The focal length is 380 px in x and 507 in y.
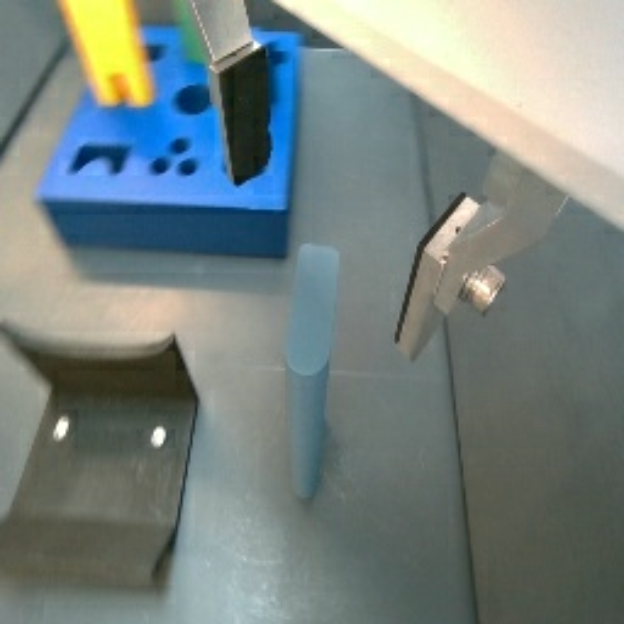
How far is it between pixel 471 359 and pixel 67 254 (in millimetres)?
383

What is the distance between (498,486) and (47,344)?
319 millimetres

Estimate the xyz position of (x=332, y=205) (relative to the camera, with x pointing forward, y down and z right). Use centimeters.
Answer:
(40.6, -8.5, 3.0)

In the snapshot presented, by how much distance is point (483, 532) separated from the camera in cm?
25.6

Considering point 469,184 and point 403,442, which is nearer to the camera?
point 403,442

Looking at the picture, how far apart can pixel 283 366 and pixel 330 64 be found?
354mm

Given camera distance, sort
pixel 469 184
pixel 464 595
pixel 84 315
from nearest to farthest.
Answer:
pixel 464 595 < pixel 84 315 < pixel 469 184

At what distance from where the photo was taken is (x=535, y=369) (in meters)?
0.264

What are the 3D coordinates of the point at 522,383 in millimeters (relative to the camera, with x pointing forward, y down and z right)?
(267, 38, 154)

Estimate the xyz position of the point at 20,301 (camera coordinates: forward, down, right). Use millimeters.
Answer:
(350, -8, -264)

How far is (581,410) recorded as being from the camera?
0.769 ft

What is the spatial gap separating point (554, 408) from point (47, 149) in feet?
1.766

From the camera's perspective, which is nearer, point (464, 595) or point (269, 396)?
point (464, 595)

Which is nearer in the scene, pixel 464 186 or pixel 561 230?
pixel 561 230

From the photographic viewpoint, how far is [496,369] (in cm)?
28.7

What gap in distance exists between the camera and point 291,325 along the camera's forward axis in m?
0.164

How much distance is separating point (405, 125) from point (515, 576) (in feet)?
1.233

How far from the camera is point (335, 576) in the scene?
0.257m

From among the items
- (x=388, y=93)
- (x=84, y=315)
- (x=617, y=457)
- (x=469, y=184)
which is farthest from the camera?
(x=388, y=93)

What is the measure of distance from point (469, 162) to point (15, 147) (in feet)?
1.665

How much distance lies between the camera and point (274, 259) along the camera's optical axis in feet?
1.226

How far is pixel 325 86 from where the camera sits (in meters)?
0.499

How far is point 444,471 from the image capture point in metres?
0.287
